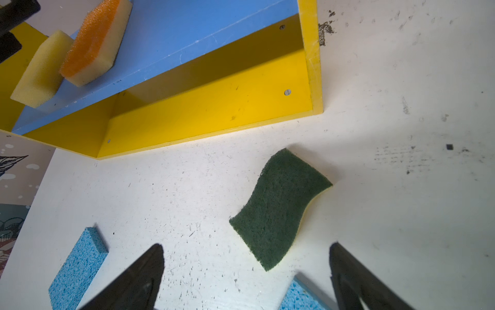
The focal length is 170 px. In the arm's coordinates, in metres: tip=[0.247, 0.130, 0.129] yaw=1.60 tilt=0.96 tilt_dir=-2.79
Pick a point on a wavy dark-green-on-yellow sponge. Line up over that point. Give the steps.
Wavy dark-green-on-yellow sponge: at (291, 182)
Spot straight below the gripper: (286, 246)
Offset right in the image: about 0.011 m
Offset up in the image: about 0.061 m
Image right, in the arm's axes = (cos(yaw), sin(yaw)) = (cos(1.60), sin(1.60)) = (-0.029, 1.000)
Image up, in the arm's axes = (-sin(yaw), cos(yaw)) = (-1.000, -0.029)
Move = offset right * image right + offset up * image up = 0.011 * (-0.029, 1.000) + 0.061 * (-1.000, -0.029) = (-0.061, 0.009) m
Target = tip + move = (0.247, 0.130) + (-0.061, 0.009) = (0.186, 0.139) m
Length of the move = sqrt((-0.061)^2 + 0.009^2) = 0.062 m
Lined up before the move (within 0.02 m)? 0.062 >= 0.02, so no
